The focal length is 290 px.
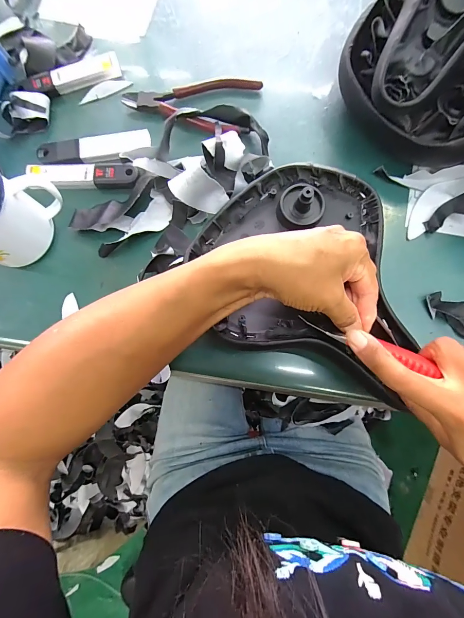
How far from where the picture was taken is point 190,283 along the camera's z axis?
17.5 centimetres

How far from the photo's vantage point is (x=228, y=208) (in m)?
0.28

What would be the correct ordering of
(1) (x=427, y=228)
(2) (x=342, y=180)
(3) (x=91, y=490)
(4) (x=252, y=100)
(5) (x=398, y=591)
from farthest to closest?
(3) (x=91, y=490) → (4) (x=252, y=100) → (1) (x=427, y=228) → (2) (x=342, y=180) → (5) (x=398, y=591)

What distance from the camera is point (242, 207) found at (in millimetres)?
282

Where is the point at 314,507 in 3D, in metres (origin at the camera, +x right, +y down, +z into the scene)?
(0.092, 0.221, 0.324)

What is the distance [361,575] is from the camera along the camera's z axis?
0.16 metres

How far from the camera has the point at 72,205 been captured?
1.062ft

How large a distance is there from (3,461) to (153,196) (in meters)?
0.27

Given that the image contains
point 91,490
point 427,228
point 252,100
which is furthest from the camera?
point 91,490

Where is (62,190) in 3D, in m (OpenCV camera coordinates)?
(-0.184, -0.129, 0.316)

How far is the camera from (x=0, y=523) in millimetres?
137

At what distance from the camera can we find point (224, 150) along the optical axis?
31.5 centimetres

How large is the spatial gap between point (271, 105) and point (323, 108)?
2.36 inches

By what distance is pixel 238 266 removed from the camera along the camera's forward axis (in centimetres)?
17.9

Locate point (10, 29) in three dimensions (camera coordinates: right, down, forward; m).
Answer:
(-0.289, -0.364, 0.379)

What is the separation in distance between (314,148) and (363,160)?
5.7 centimetres

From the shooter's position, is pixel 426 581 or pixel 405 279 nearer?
pixel 426 581

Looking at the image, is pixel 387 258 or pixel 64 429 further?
pixel 387 258

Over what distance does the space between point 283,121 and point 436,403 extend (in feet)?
1.06

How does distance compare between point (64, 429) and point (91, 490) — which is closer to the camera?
point (64, 429)

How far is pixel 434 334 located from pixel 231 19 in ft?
1.47

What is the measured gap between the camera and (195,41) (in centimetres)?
36.5

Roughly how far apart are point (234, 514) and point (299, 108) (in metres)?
0.48
